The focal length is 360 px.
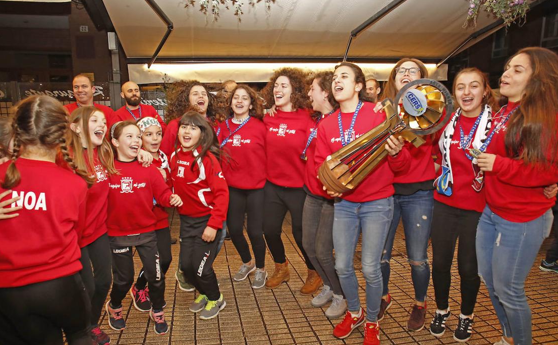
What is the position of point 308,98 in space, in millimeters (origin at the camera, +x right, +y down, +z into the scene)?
(272, -698, 3432)

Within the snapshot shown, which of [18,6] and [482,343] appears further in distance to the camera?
[18,6]

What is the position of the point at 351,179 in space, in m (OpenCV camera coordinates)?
(0.46, 0.04, 2.29)

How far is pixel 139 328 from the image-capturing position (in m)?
2.81

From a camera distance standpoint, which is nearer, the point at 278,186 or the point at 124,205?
the point at 124,205

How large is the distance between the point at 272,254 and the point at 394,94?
1883 millimetres

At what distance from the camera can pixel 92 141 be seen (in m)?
2.52

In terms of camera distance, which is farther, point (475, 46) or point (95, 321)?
point (475, 46)

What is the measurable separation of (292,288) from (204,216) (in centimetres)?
122

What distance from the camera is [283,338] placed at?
2682 millimetres

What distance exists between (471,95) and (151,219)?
2.46 metres

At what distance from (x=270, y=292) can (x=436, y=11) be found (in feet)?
17.7

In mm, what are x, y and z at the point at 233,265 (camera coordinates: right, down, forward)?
(-525, 1064, 4135)

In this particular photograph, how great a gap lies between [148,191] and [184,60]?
18.0 feet

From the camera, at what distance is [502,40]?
680 centimetres

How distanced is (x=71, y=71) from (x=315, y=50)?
17.4 feet

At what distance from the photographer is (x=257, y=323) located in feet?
9.49

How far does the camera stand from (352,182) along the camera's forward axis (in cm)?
229

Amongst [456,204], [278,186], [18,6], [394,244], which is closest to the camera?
[456,204]

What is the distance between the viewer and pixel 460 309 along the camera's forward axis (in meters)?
2.95

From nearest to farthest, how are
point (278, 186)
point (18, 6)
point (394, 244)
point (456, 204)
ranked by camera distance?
point (456, 204)
point (278, 186)
point (394, 244)
point (18, 6)

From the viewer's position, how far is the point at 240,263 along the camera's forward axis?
420 cm

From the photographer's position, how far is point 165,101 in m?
7.07
